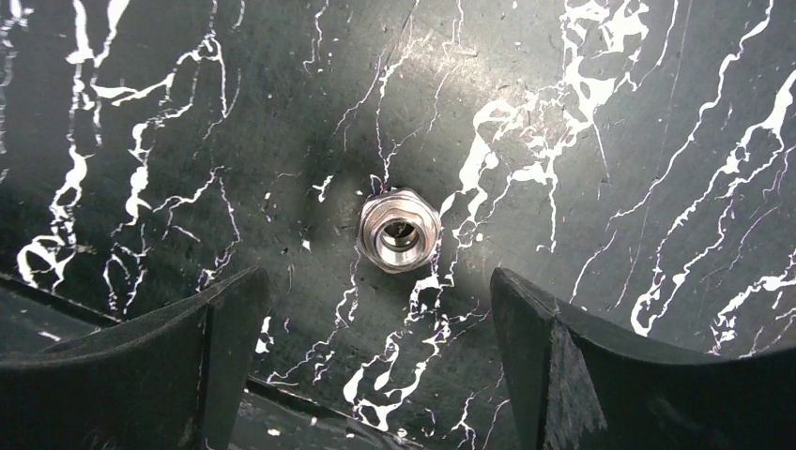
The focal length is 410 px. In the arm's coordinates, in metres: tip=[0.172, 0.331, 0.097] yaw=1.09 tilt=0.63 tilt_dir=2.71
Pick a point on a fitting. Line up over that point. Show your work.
Fitting: at (399, 222)
Where the gripper would land: (383, 245)
Offset right in the image ≈ 0.007 m
Offset up in the image ≈ 0.010 m
Image right, in the arm's axes = (cos(yaw), sin(yaw)) = (cos(1.09), sin(1.09)) = (0.462, 0.887)
Image up, in the arm's axes = (-sin(yaw), cos(yaw)) = (-0.887, 0.462)
Move = offset right * image right + offset up * image up = 0.007 * (0.462, 0.887) + 0.010 * (-0.887, 0.462) = (-0.006, 0.011) m
New position = tip + move = (0.172, 0.331) + (-0.006, 0.011) = (0.166, 0.342) m
Distance to move = sqrt((-0.006)^2 + 0.011^2) = 0.013 m
Already lined up (within 0.02 m)? 0.013 < 0.02, so yes
